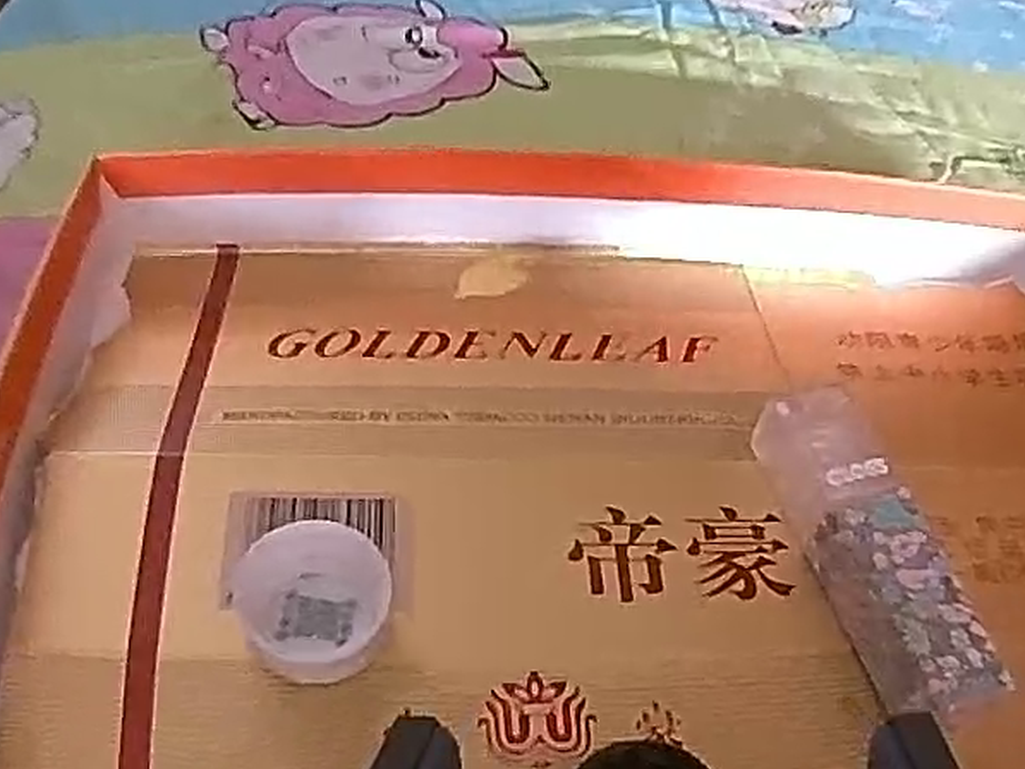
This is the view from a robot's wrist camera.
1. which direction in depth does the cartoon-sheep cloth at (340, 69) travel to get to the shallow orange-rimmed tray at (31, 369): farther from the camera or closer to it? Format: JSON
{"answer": "closer"}
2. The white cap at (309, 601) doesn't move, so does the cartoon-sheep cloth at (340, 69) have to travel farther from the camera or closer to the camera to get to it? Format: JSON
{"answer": "closer"}
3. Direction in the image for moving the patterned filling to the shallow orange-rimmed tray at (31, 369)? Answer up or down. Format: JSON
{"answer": "up"}
